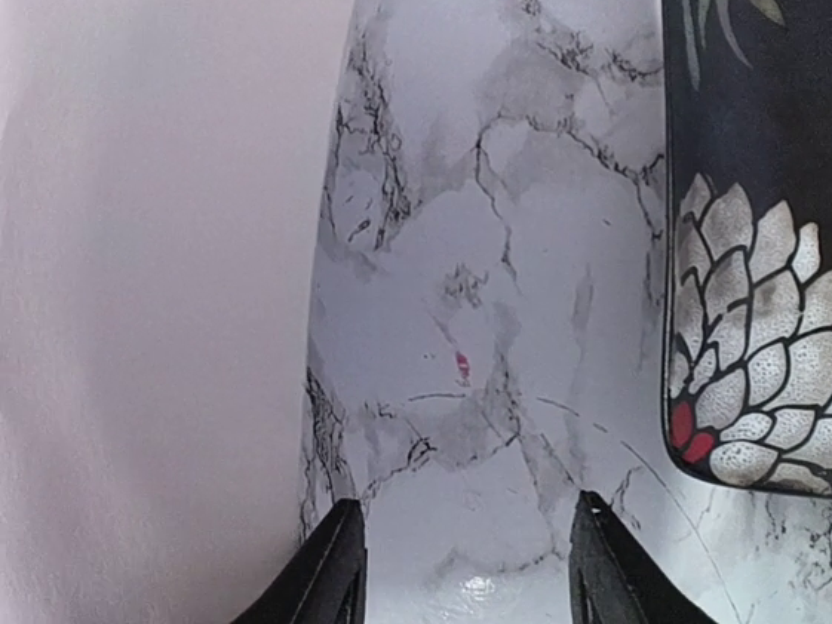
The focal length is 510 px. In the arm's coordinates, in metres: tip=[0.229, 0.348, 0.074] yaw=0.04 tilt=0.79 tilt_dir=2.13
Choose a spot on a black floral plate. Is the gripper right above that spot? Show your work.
Black floral plate: pixel (806, 380)
Where the gripper would land: (558, 469)
Error right in the image ≈ 0.074 m
Error up in the image ≈ 0.024 m
Image right, in the arm's axes = (cos(yaw), sin(yaw)) = (cos(0.04), sin(0.04)) = (0.999, 0.040)
Image up, in the arm's axes = (-sin(yaw), cos(yaw)) = (-0.040, 0.999)
Move = error right × image right + error up × image up = 0.074 × (0.999, 0.040) + 0.024 × (-0.040, 0.999) = (0.073, 0.027) m
New position = tip + move = (0.229, 0.348) + (0.073, 0.027) = (0.302, 0.375) m
Length of the move = √(0.073² + 0.027²) = 0.078 m
Lined up (within 0.02 m)? 0.078 ≥ 0.02, so no
